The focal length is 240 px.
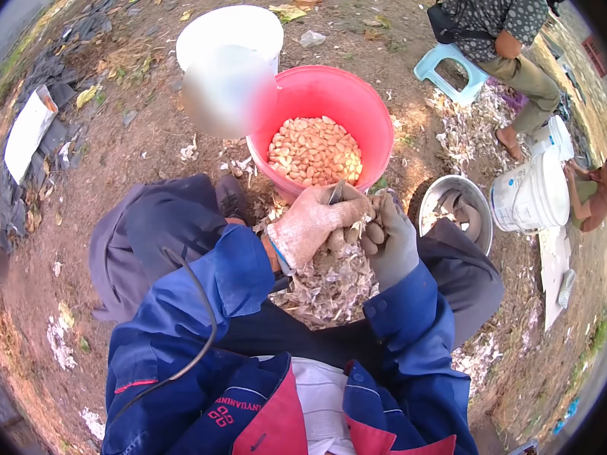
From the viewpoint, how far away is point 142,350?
201 millimetres

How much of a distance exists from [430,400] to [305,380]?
202 millimetres

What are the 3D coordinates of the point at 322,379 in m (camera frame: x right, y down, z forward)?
(0.030, 0.220, 0.286)

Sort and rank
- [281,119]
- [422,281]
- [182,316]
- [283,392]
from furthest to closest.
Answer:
1. [281,119]
2. [422,281]
3. [182,316]
4. [283,392]

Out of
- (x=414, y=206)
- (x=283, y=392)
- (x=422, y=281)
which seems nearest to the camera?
(x=283, y=392)

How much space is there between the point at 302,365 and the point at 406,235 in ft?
0.817

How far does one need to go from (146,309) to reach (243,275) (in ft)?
0.542

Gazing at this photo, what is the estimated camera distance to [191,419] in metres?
0.138

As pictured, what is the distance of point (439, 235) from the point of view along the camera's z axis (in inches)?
21.10

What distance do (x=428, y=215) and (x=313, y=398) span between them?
743 millimetres

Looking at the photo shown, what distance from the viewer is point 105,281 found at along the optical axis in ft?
1.578

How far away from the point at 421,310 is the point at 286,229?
0.235m

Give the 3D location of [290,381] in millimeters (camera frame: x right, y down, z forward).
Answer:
(-12, 178, 227)

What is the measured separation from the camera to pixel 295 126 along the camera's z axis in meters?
0.630

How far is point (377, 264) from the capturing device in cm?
35.1

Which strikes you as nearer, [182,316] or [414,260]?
[182,316]

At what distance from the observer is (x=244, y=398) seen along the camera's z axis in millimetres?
191

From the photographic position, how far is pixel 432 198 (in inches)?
30.44

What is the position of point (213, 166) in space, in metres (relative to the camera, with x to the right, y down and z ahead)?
(-0.315, -0.216, 0.764)

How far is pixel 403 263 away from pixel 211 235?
30.8 centimetres

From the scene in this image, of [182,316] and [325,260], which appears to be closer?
[182,316]

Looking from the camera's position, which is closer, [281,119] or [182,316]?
[182,316]

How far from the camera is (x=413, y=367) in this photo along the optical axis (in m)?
0.286
